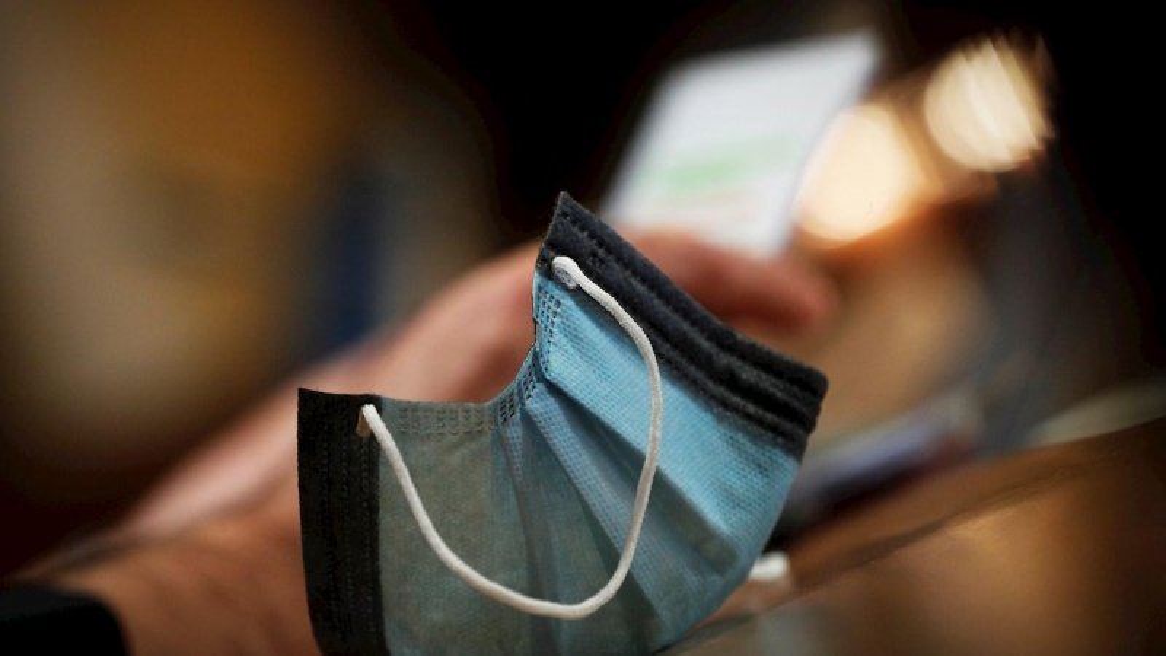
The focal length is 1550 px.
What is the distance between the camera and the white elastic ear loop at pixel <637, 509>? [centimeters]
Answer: 44.3 cm
